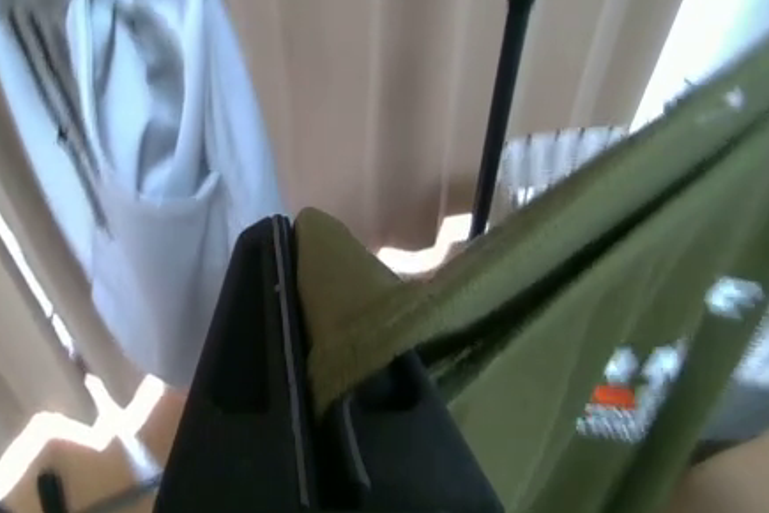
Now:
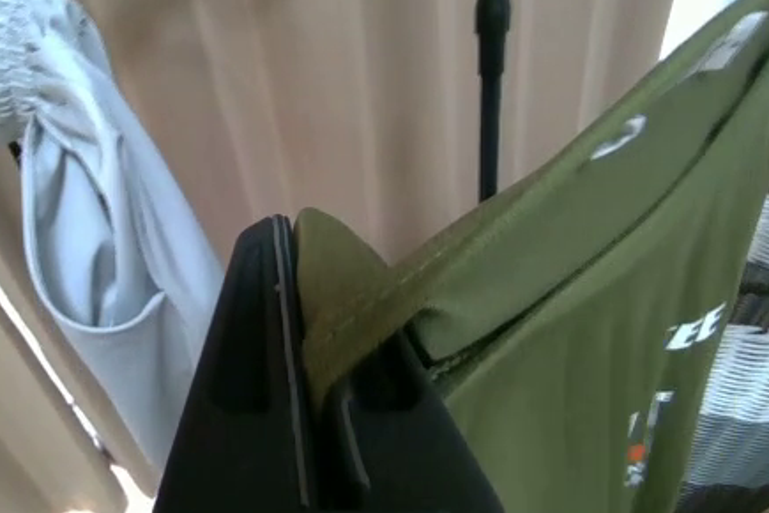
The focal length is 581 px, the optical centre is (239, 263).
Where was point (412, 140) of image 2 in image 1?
[419, 75]
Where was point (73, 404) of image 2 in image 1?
[52, 315]
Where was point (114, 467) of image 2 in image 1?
[88, 378]
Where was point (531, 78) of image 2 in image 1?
[546, 23]
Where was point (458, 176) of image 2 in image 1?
[460, 118]
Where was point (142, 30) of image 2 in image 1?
out of view
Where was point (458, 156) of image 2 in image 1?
[463, 97]
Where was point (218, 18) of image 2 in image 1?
out of view
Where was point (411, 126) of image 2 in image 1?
[419, 60]
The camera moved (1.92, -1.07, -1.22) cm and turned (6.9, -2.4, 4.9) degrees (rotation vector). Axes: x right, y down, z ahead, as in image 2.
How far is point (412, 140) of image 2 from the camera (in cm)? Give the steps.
Same point in image 1: (419, 75)
Lens distortion: small
With the camera's turn undone = (419, 75) rotated by (-6.9, 2.4, -4.9) degrees = (426, 133)
Parallax in x = 426 - 412 = 14 px
Pixels from centre = 426 - 239 = 187 px
Depth = (focal length × move right - pixels from centre × move ahead) / parallax = (581 × 1.92 - 187 × (-1.22)) / 14 = (1115.52 - (-228.14)) / 14 = 1343.66 / 14 = 96.0 cm
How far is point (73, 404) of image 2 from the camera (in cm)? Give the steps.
Same point in image 1: (52, 315)
Lens distortion: small
With the camera's turn undone = (52, 315) rotated by (-6.9, 2.4, -4.9) degrees = (83, 400)
Parallax in x = 83 - 73 = 10 px
Pixels from centre = 83 - 239 = -156 px
Depth = (focal length × move right - pixels from centre × move ahead) / parallax = (581 × 1.92 - (-156) × (-1.22)) / 10 = (1115.52 - 190.32) / 10 = 925.2 / 10 = 92.5 cm
